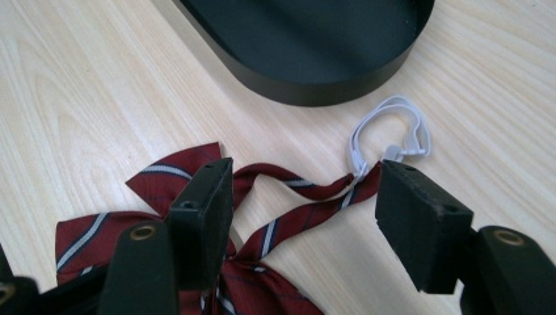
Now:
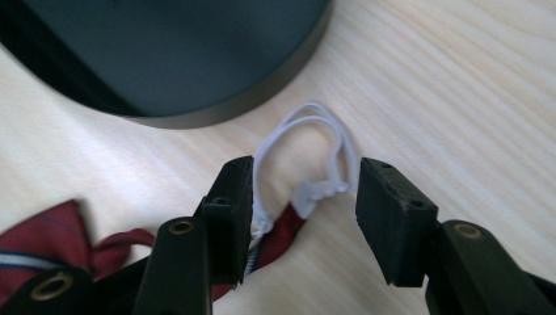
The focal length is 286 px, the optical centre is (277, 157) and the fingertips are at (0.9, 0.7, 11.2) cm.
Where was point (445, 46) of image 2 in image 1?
[492, 74]
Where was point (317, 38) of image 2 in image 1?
[403, 57]
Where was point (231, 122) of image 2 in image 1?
[336, 106]
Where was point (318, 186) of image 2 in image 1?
[402, 148]
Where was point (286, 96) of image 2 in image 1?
[377, 94]
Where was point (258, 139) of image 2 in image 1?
[357, 119]
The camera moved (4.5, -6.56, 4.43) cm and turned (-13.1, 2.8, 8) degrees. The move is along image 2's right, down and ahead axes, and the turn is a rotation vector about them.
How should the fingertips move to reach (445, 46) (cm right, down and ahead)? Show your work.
In image 1: (492, 74)
Lens distortion: small
Without the rotation = (492, 74) rotated by (13.1, -2.8, -8) degrees = (474, -30)
Shift in y = -30 - 46 = -76 px
Pixels from centre = -30 - 157 = -187 px
Depth = (focal length · move down - pixels from centre · move ahead) / shift = (286 · (-6.56) - (-187) · 4.43) / (-76) = (-1876.16 - (-828.41)) / (-76) = -1047.75 / (-76) = 13.8 cm
Right of the camera = (x - centre x) · depth / focal length = (445 - 277) · 13.8 / 286 = 8.1 cm
Down from the camera = (y - centre y) · depth / focal length = (46 - 157) · 13.8 / 286 = -5.4 cm
From the fingertips = (right, down, depth) - fingertips = (8.1, -5.4, 13.8) - (0.9, 0.7, 11.2) = (7.2, -6.1, 2.6) cm
Between the fingers? no
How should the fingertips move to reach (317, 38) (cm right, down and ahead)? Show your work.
In image 1: (403, 57)
Lens distortion: small
Without the rotation = (403, 57) rotated by (13.1, -2.8, -8) degrees = (380, -39)
Shift in y = -39 - 38 = -77 px
Pixels from centre = -39 - 157 = -196 px
Depth = (focal length · move down - pixels from centre · move ahead) / shift = (286 · (-6.56) - (-196) · 4.43) / (-77) = (-1876.16 - (-868.28)) / (-77) = -1007.88 / (-77) = 13.1 cm
Right of the camera = (x - centre x) · depth / focal length = (317 - 277) · 13.1 / 286 = 1.8 cm
Down from the camera = (y - centre y) · depth / focal length = (38 - 157) · 13.1 / 286 = -5.5 cm
From the fingertips = (right, down, depth) - fingertips = (1.8, -5.5, 13.1) - (0.9, 0.7, 11.2) = (0.9, -6.2, 1.9) cm
Between the fingers? no
